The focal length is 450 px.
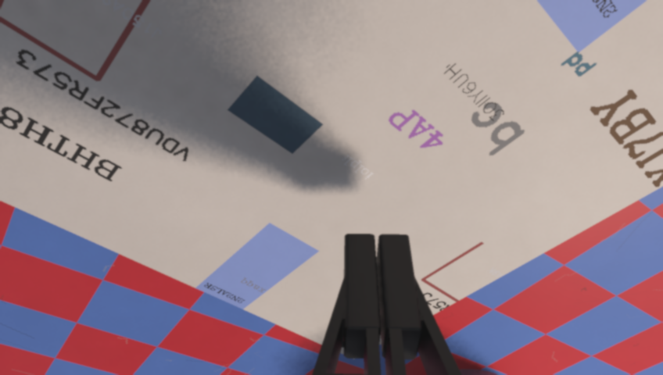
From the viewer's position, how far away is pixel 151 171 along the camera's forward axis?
5.41 inches

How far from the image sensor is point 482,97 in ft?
0.403

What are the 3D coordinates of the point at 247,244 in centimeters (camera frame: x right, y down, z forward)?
(-3.0, 2.0, 16.0)

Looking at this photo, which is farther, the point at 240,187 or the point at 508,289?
the point at 508,289

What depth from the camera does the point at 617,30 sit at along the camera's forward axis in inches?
4.38

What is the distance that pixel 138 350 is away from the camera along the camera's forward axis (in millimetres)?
205

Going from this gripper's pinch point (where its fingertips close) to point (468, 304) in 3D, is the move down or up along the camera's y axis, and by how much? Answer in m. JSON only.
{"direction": "down", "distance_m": 0.030}

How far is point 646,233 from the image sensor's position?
0.161 metres

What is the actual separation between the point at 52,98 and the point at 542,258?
0.549ft

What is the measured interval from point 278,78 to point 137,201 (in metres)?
0.065

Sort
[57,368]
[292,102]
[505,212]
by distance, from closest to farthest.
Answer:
[292,102], [505,212], [57,368]

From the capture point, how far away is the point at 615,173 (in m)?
0.142

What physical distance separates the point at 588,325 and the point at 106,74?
20.9 centimetres

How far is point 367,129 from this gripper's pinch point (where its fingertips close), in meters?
0.034

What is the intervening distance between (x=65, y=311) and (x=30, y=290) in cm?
1.6

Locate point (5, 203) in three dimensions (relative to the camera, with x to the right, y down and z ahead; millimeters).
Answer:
(-104, 5, 145)

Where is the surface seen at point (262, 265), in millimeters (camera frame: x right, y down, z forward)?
(-25, 29, 167)

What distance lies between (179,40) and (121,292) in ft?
0.363

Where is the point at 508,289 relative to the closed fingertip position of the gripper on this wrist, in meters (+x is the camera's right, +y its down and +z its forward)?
(0.058, 0.023, 0.052)

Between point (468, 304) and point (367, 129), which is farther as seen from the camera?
point (468, 304)

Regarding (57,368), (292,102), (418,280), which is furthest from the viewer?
(57,368)

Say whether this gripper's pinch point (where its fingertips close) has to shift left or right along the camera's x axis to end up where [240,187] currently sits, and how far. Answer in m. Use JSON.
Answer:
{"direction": "left", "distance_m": 0.041}

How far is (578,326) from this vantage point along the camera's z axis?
0.200 metres

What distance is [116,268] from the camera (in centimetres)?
16.7

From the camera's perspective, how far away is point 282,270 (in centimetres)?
17.0

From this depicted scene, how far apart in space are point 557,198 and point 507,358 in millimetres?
105
